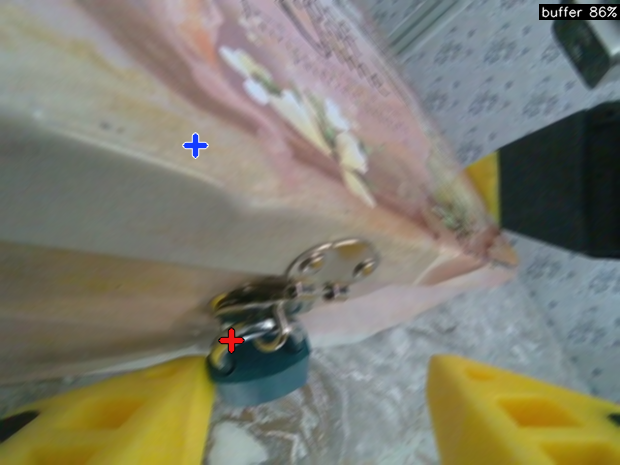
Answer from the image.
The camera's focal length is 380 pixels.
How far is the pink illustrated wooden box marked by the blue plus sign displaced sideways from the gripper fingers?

left by 1.5 cm

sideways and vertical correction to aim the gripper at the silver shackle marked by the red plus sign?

left by 1.8 cm and up by 1.7 cm

